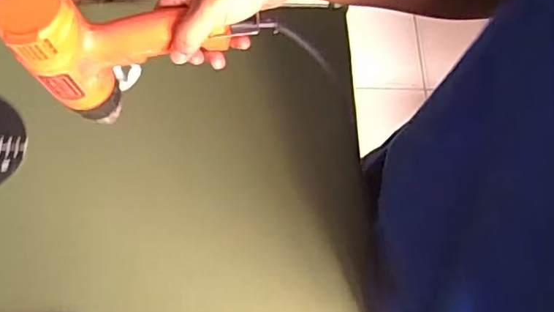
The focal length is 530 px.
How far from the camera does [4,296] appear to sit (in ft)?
1.72

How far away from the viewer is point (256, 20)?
43.1cm

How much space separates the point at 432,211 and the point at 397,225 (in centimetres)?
3.4

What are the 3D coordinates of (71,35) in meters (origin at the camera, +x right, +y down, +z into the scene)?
(-0.167, -0.097, 0.412)

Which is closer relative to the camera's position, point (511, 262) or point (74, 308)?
point (511, 262)

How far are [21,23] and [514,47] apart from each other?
0.38 m

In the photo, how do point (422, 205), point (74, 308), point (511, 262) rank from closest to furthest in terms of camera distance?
point (511, 262) < point (422, 205) < point (74, 308)

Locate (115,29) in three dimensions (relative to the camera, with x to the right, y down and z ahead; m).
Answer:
(-0.135, -0.106, 0.430)

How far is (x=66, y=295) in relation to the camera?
540 millimetres

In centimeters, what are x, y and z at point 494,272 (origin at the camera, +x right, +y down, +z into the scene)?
(14.3, 7.6, 37.0)

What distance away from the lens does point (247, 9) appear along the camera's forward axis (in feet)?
1.34

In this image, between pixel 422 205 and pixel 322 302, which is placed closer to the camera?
pixel 422 205

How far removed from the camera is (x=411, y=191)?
436 mm

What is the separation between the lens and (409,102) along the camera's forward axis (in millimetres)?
1556

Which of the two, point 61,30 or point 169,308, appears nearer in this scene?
point 61,30

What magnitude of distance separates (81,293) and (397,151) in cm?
35.1

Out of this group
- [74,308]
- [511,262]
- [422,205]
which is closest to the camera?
[511,262]

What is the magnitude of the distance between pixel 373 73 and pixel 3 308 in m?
1.21

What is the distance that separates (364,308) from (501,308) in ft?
0.74

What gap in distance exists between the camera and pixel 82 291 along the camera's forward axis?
545 mm

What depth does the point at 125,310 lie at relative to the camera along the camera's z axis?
21.56 inches

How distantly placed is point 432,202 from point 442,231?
2.6 cm

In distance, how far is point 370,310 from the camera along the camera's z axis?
0.58 meters
